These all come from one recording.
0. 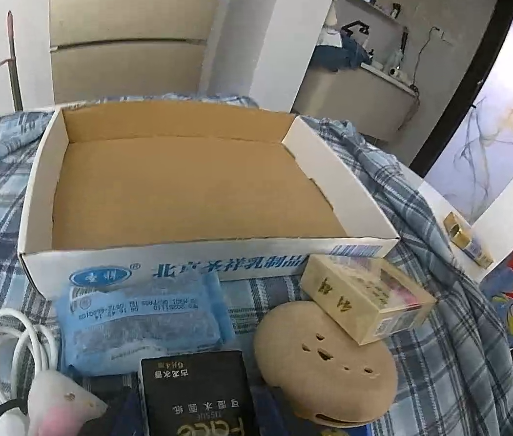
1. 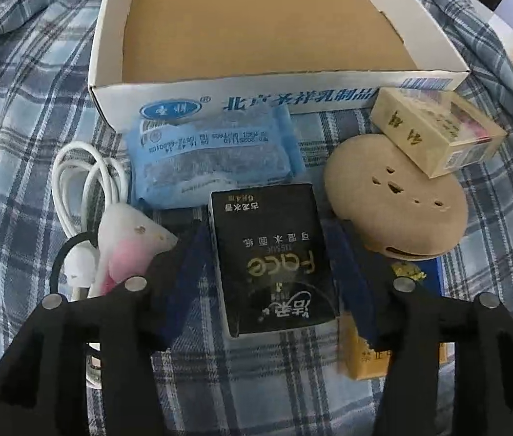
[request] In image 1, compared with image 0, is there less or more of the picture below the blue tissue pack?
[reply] more
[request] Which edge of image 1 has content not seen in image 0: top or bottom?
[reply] bottom
